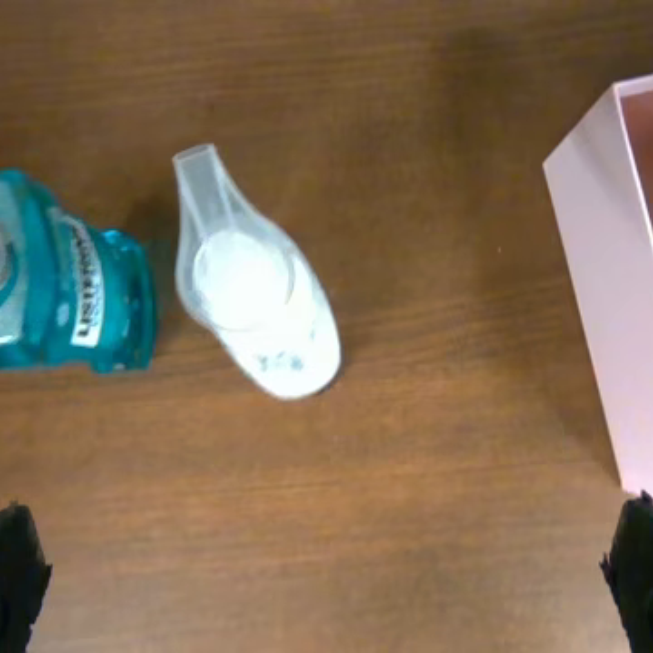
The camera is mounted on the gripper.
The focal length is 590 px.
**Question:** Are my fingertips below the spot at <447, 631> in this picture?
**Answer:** No

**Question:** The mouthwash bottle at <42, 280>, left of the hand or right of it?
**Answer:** Left

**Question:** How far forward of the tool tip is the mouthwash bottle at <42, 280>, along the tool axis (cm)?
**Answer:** 13.4 cm

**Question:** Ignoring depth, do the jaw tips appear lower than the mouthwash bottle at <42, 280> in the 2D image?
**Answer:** Yes

